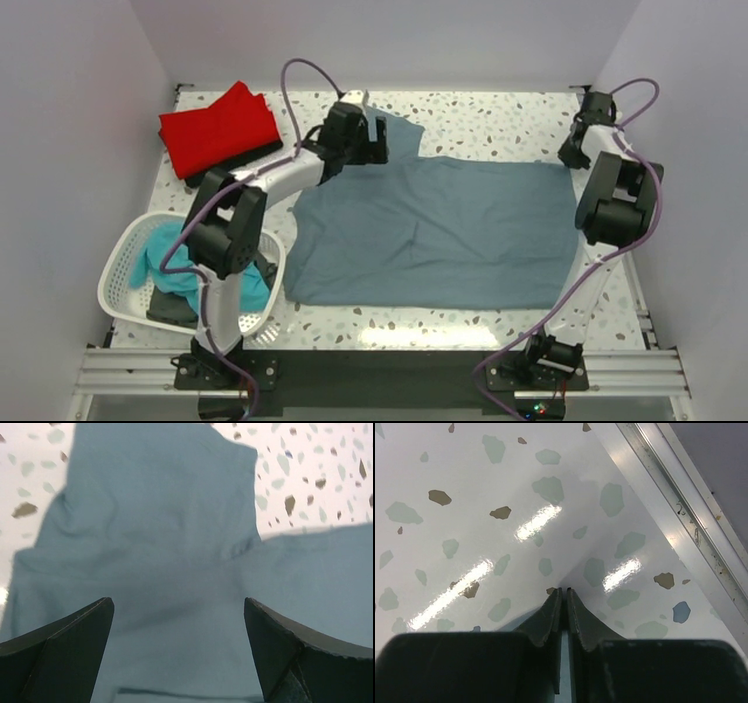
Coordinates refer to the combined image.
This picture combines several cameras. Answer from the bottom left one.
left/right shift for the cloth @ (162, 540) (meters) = left 0.018
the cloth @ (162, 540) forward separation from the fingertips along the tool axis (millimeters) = 88
